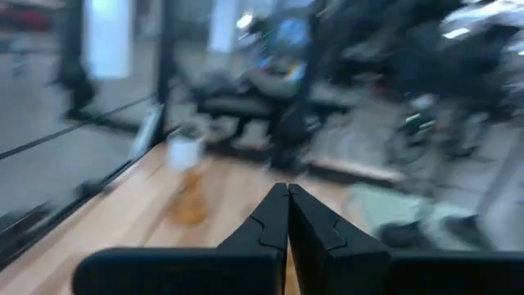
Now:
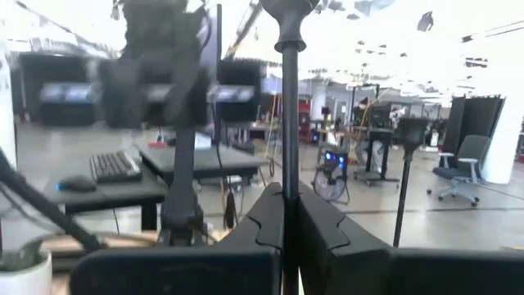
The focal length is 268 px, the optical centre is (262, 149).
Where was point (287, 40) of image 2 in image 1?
moved
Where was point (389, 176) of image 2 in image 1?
[481, 154]
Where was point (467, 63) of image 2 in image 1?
out of view
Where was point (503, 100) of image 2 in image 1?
out of view
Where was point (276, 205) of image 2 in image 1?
on the gripper
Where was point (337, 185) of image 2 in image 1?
[412, 151]
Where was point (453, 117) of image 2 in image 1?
out of view
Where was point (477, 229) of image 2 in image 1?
out of view
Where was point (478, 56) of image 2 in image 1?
out of view
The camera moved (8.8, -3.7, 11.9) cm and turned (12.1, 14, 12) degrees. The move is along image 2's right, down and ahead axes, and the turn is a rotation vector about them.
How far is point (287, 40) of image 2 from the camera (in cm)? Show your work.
Match in image 1: it moved, so can't triangulate
Depth ≈ 10.0 cm
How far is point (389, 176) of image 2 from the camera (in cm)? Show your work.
Match in image 1: (481, 154)
Lens distortion: small
Corrected for the turn = (481, 154) rotated by (-12.1, -14, -12) degrees = (392, 173)
Parallax in x = 392 - 389 = 3 px, too small to triangulate
Depth ≈ 457.7 cm
